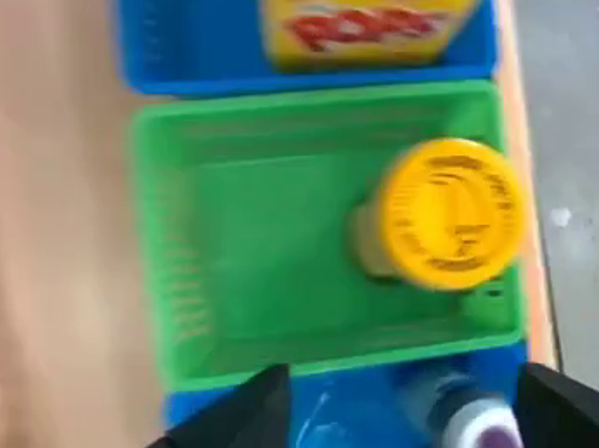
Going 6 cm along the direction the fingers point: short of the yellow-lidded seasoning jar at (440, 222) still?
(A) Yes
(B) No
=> A
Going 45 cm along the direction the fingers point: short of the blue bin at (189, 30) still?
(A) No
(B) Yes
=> A
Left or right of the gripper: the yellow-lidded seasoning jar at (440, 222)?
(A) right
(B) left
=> A
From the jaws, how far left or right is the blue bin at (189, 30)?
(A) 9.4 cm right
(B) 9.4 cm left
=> B
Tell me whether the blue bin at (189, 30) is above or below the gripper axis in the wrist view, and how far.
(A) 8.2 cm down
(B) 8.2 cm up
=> B
